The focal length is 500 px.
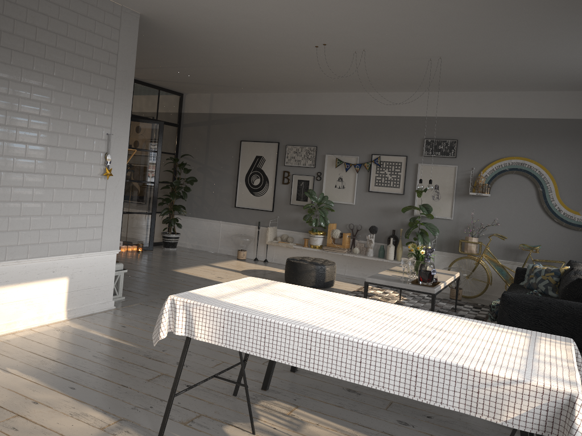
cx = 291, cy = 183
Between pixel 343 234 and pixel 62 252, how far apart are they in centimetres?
454

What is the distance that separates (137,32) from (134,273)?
131 inches

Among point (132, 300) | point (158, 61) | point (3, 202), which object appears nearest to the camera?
point (3, 202)

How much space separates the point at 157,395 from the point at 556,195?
586cm

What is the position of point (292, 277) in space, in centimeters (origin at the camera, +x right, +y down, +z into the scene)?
(3, 130, 696)

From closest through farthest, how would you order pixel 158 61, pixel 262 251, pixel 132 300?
pixel 132 300 → pixel 158 61 → pixel 262 251

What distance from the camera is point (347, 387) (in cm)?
359

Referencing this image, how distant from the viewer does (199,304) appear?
8.24 feet

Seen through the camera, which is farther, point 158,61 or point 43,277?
point 158,61

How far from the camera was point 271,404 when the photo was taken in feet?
10.5

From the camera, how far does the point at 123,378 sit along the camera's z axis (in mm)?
3401

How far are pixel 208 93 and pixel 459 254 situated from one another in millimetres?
5392

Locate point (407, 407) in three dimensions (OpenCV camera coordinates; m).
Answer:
(0.77, 1.49, 3.35)

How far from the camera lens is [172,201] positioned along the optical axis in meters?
9.92

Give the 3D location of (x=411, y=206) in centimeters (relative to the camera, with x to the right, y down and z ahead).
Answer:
(181, 35, 756)

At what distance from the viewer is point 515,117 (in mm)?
7134

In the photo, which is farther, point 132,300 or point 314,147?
point 314,147

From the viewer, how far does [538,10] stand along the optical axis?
4088 mm

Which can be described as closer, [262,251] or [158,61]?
[158,61]

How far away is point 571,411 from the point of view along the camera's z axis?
1741mm

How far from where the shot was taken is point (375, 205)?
803cm

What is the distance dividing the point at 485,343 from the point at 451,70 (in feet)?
15.3

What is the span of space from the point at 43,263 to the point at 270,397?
238 cm
